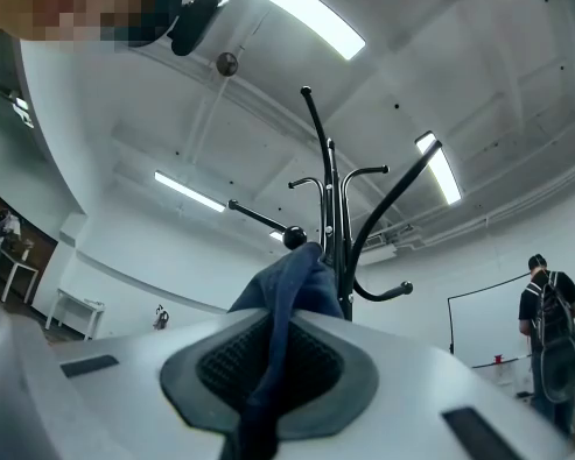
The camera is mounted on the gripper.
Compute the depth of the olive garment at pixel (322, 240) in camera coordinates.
no olive garment visible
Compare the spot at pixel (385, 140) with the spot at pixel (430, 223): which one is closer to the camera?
the spot at pixel (385, 140)
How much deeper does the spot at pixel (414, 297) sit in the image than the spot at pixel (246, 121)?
68 centimetres
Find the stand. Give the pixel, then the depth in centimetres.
(334, 199), 30 centimetres
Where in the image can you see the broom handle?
not in frame
